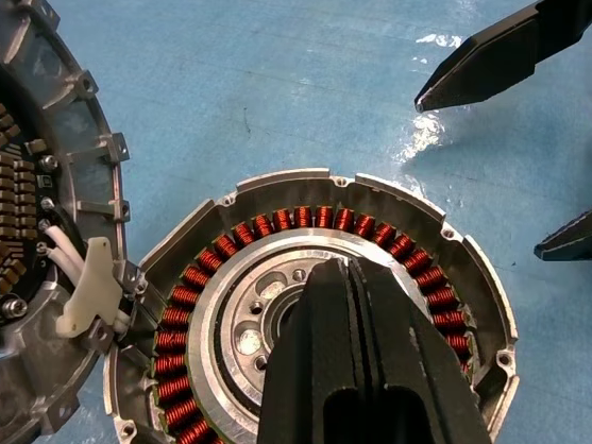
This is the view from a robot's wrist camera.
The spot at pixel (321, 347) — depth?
About 6.6 centimeters.
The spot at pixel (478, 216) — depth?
About 15.8 centimeters.
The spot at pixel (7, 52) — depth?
About 8.5 centimeters.
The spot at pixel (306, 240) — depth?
About 12.1 centimeters.
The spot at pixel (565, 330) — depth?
About 13.0 centimeters.
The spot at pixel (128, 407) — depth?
About 9.6 centimeters.
